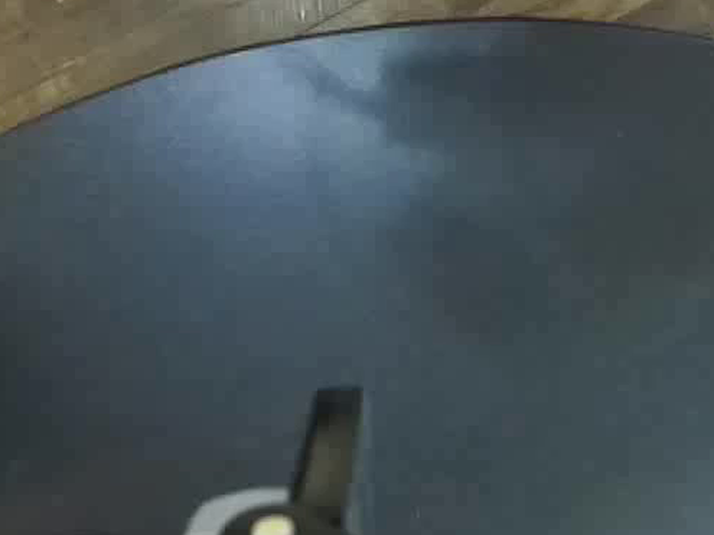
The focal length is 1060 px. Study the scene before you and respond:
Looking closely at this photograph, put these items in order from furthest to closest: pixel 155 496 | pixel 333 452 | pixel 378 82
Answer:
pixel 155 496, pixel 378 82, pixel 333 452

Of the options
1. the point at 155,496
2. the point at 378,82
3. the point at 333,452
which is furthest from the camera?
the point at 155,496

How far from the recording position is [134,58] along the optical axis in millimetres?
1300

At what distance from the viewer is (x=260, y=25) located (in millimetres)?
1286

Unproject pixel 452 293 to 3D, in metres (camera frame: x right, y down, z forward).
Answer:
(0.048, 0.013, 0.525)

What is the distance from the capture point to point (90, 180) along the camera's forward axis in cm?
52.1

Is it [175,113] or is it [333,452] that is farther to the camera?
[175,113]

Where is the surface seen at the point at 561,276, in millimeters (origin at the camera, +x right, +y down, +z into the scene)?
(102, 4, 521)

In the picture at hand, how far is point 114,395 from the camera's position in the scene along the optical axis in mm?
542

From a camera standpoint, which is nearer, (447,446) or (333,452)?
(333,452)

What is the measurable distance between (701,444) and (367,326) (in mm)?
186

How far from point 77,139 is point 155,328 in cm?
9.7

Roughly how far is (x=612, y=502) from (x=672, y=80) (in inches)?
8.64

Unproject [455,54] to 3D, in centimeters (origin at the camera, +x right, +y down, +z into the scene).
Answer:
(4.7, -10.0, 50.2)

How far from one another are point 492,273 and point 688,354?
11.0 cm

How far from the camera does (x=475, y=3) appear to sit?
1264 millimetres

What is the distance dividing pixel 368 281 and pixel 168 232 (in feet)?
0.33

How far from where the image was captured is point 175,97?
1.676 ft

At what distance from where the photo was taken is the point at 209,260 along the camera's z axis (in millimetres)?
526

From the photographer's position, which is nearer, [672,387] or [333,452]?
[333,452]

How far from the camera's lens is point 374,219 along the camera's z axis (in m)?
0.52

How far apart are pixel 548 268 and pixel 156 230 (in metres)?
0.19

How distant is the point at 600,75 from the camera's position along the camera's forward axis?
0.50 meters
